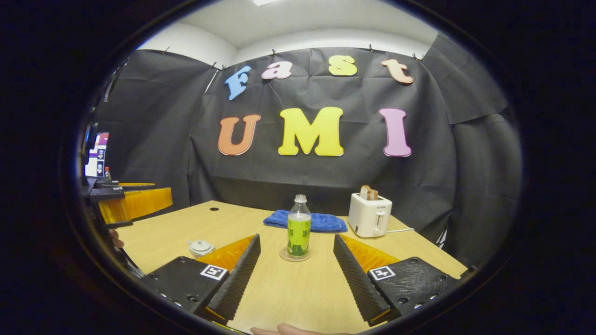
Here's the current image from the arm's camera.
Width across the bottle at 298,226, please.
Best guess: 0.057m.

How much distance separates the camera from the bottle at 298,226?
Depth: 0.347m.

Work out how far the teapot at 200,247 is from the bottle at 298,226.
About 0.256m apart.

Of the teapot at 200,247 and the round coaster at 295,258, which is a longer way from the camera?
The round coaster.

